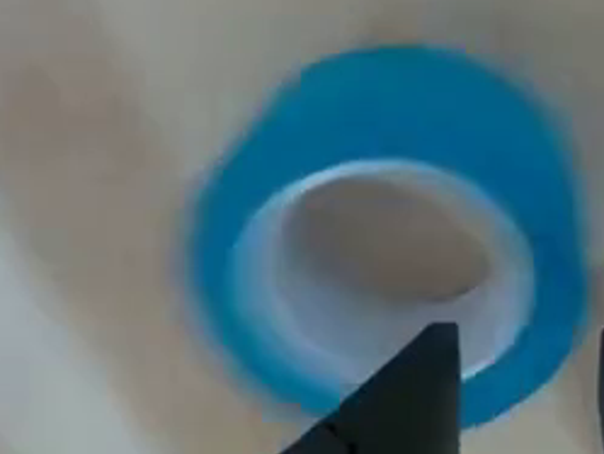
Prompt: So how far away from us is point (493, 333) in this picture? Answer in a sentence.
Response: I'd say 128 millimetres.

Prompt: In the actual world, point (493, 333) is how far from point (224, 222)? Tell me briefly.
Response: Close to 47 millimetres.

Prompt: Next: point (54, 333) or point (224, 222), which is closer to the camera? Tell me briefly.
Response: Point (224, 222).

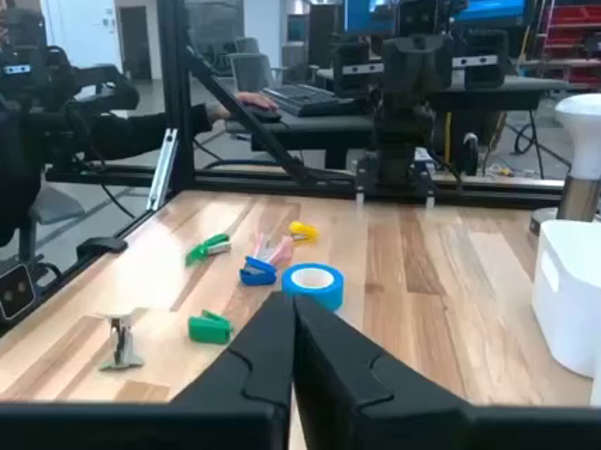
Prompt: So how far away from us is point (161, 124) in this picture? Answer in a sentence.
Response: I'd say 818 millimetres.

Prompt: In the actual world, point (391, 108) is how far from point (536, 339)? Tell me briefly.
Response: Close to 382 millimetres.

Prompt: Next: point (536, 339) or point (285, 238), which is closer to the camera? Tell me briefly.
Response: Point (536, 339).

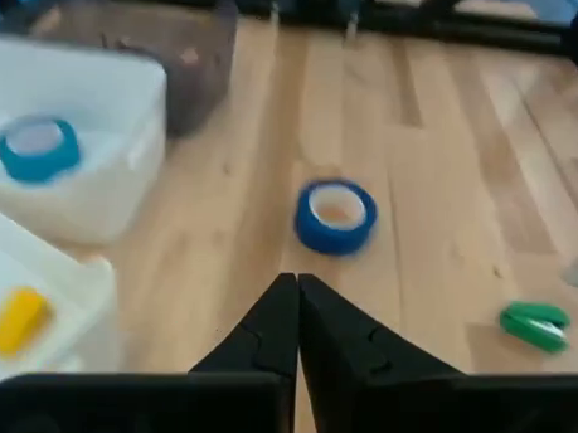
Prompt: So how far away from us is point (103, 144) in this picture? Answer in a sentence.
Response: I'd say 359 millimetres.

Prompt: In the actual world, point (312, 285) is how far from point (248, 269)? Tell me briefly.
Response: Close to 204 millimetres.

Prompt: Next: point (312, 285) or point (277, 131), which is closer to the camera? Tell me briefly.
Response: Point (312, 285).

